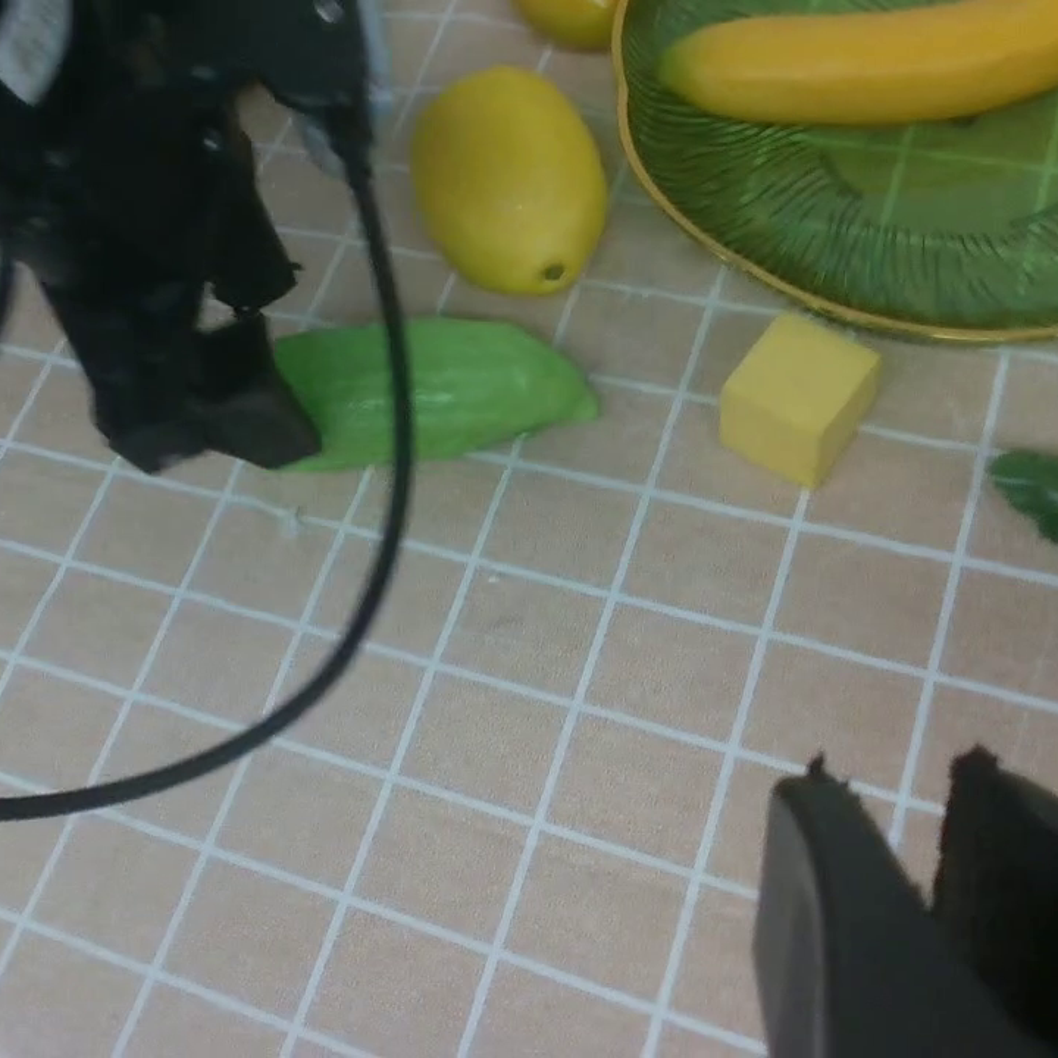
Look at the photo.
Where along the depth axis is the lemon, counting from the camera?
From the lens, the lemon is about 17.7 in away.
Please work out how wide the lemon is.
The lemon has a width of 2.5 in.
